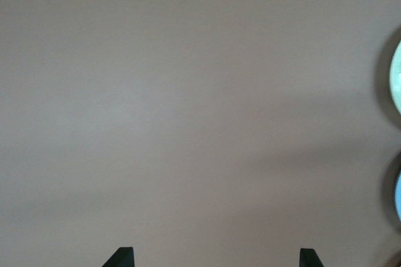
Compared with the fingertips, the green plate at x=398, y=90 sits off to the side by 28.4 cm to the right.
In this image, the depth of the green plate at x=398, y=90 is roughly 46.4 cm.
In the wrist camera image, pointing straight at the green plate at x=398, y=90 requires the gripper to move up.
